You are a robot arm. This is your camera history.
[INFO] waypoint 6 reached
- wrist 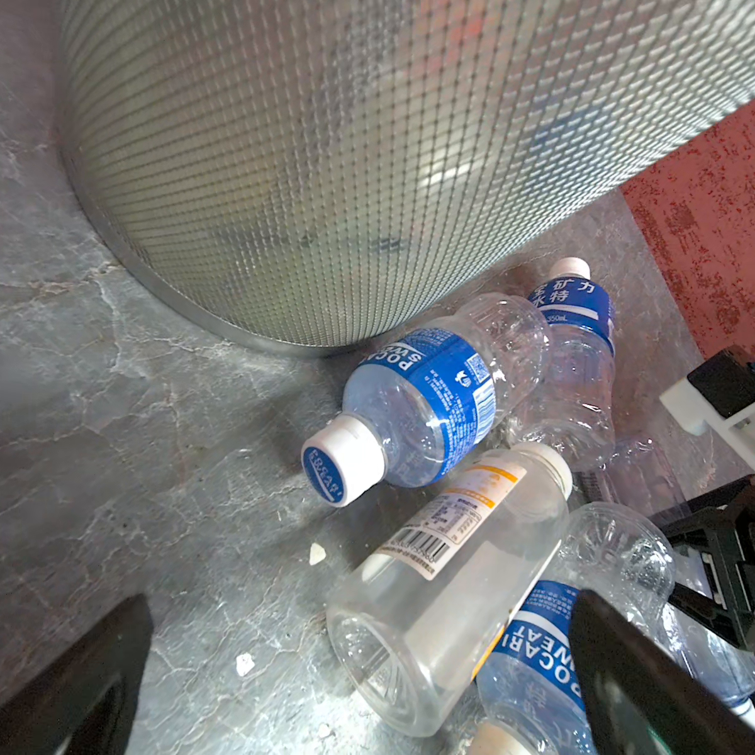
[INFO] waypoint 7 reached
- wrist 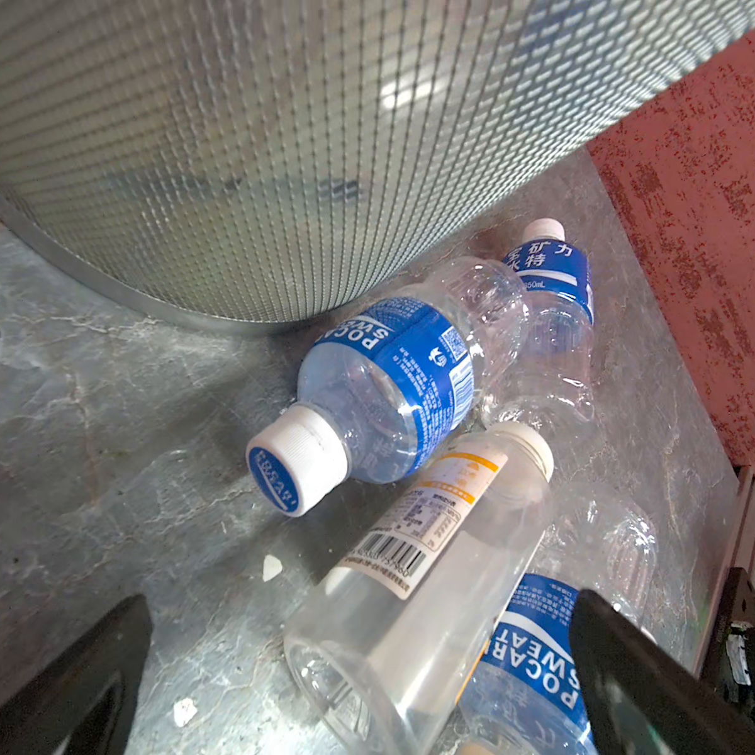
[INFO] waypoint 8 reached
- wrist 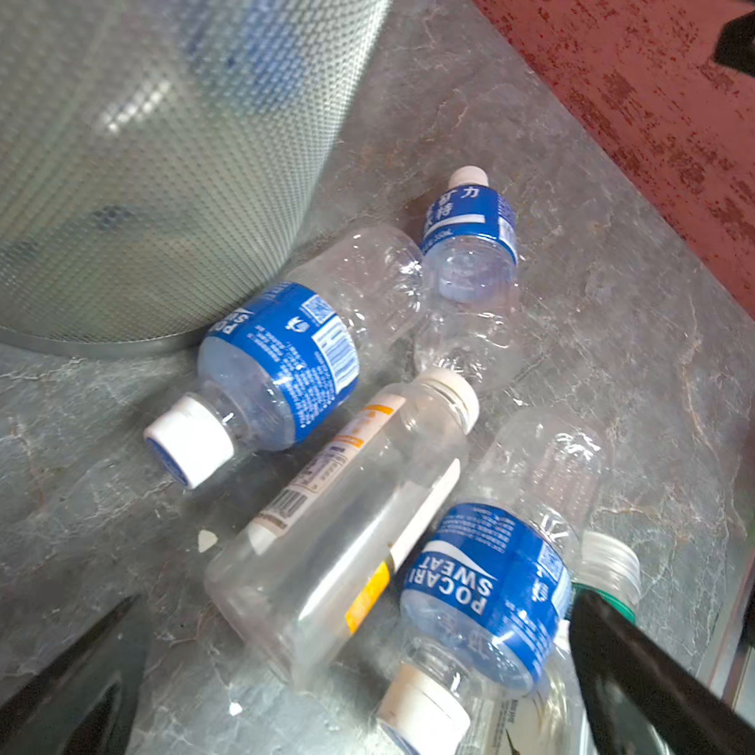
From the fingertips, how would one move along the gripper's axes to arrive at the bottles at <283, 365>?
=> Go 2.9 cm left, 1.3 cm up and 9.6 cm forward.
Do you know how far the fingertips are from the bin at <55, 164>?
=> About 13.6 cm from the bin at <55, 164>.
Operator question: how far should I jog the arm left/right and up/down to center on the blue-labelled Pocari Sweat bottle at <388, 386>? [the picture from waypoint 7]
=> Adjust 1.2 cm right and 1.7 cm up.
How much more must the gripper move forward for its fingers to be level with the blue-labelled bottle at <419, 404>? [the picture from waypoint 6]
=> Roughly 9.3 cm.
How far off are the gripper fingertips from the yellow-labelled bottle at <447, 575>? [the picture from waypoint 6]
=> 8.3 cm.
